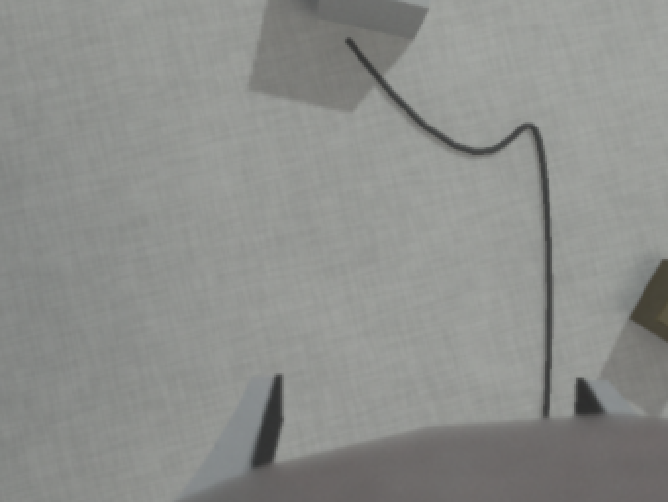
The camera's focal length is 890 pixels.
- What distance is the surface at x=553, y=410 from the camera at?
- about 17.0 in
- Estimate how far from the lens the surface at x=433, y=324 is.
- about 17.0 in
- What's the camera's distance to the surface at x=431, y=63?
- about 17.2 in
